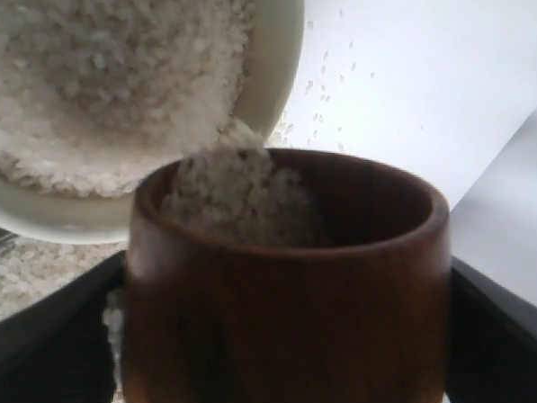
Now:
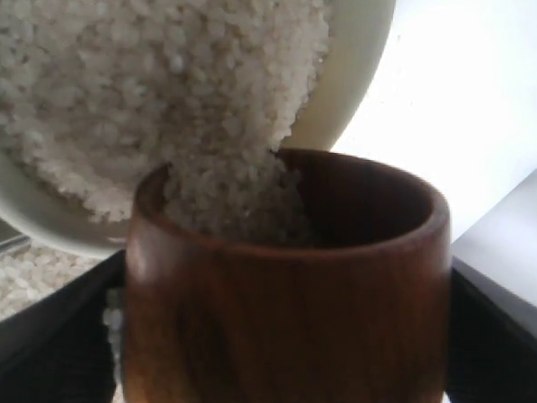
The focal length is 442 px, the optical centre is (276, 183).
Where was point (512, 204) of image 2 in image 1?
[508, 159]
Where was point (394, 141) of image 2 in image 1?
[364, 112]
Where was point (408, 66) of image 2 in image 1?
[358, 37]
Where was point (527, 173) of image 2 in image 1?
[517, 125]
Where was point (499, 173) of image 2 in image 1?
[486, 129]
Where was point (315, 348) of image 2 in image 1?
moved
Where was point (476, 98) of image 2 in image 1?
[439, 58]
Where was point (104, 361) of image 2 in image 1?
on the gripper
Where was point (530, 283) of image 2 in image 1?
out of view
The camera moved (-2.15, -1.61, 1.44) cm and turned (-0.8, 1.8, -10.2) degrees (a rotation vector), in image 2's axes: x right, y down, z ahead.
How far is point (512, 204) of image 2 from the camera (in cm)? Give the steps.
Match in image 1: (508, 159)
Lens distortion: small
Corrected for the turn = (508, 159) rotated by (0.8, -1.8, 10.2) degrees = (492, 193)
Parallax in x = 492 − 512 = -20 px
Pixels from centre = 492 − 276 = 216 px
Depth = (focal length × move right − pixels from centre × move ahead) ÷ parallax = (442 × (-2.15) − 216 × 1.44) ÷ (-20) = (-950.3 − 311.04) ÷ (-20) = -1261.34 ÷ (-20) = 63.1 cm
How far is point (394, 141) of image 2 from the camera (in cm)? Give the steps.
Match in image 1: (364, 112)
Lens distortion: small
Corrected for the turn = (364, 112) rotated by (0.8, -1.8, 10.2) degrees = (362, 122)
Parallax in x = 362 − 394 = -32 px
Pixels from centre = 362 − 276 = 86 px
Depth = (focal length × move right − pixels from centre × move ahead) ÷ parallax = (442 × (-2.15) − 86 × 1.44) ÷ (-32) = (-950.3 − 123.84) ÷ (-32) = -1074.14 ÷ (-32) = 33.6 cm
